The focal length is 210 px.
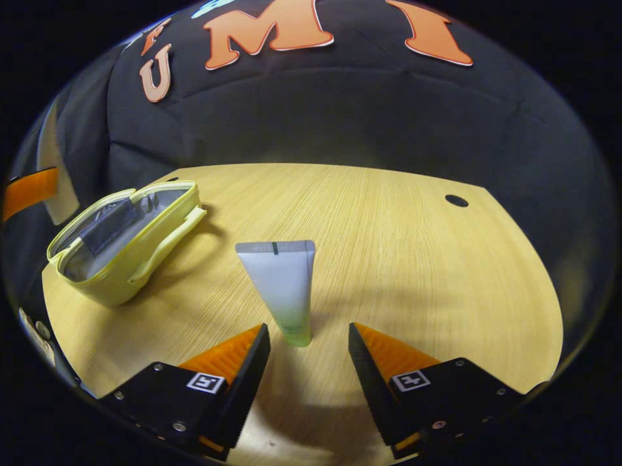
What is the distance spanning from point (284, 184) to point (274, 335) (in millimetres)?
376

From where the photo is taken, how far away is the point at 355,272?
240mm

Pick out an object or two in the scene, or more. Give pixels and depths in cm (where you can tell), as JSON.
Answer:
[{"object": "suitcase", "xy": [122, 239], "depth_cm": 29.0}, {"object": "small tube", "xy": [282, 285]}]

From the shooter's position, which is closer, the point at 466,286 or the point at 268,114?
the point at 466,286

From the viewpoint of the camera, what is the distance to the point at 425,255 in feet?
0.83

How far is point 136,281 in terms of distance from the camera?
0.19m

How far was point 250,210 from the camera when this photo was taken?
379 millimetres

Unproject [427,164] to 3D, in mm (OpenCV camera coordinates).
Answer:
(313, -216, 486)

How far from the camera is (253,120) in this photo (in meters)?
0.52

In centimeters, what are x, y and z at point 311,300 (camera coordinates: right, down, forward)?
(0.2, 7.9, 21.0)

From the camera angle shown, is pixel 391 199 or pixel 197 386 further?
pixel 391 199

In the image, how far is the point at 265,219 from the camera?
13.78 inches

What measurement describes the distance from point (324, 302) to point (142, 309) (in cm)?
23.1

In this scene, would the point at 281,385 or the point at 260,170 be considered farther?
the point at 260,170

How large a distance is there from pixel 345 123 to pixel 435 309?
493mm

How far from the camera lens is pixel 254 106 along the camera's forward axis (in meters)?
0.48

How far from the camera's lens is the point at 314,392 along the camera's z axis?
0.12m

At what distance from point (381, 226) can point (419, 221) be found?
0.07 meters
